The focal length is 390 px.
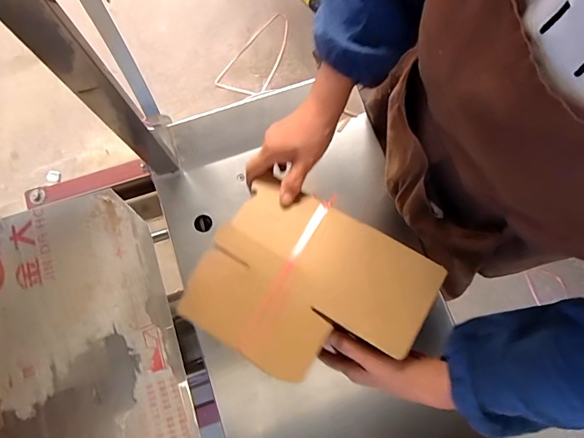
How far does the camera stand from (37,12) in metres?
0.316

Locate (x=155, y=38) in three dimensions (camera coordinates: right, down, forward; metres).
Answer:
(-0.507, -0.673, 1.450)

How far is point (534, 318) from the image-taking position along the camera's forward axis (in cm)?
41.6

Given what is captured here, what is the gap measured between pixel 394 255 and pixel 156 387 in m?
0.444

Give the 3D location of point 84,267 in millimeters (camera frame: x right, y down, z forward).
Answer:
(-355, 83, 665)

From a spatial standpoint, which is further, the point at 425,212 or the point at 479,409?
the point at 425,212

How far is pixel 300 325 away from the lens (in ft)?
1.396

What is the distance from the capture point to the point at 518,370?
37.8 centimetres

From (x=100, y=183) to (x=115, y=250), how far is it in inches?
25.72

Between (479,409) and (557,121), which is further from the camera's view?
(479,409)

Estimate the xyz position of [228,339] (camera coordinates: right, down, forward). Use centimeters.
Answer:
(-7.0, 13.4, 43.5)

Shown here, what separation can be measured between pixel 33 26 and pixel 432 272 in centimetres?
45.0

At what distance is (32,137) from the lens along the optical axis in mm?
1375

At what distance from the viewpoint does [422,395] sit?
1.352 ft

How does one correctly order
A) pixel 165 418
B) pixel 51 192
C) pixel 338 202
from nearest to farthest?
pixel 165 418 → pixel 338 202 → pixel 51 192

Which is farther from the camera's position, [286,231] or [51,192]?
[51,192]

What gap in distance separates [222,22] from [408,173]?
51.50 inches

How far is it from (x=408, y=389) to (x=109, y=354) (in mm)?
475

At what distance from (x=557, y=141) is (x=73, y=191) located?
1291mm

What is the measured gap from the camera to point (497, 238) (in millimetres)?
437

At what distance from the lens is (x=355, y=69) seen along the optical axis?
0.413 meters

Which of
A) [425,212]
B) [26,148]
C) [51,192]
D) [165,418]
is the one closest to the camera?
[425,212]

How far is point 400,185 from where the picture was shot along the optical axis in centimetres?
52.0
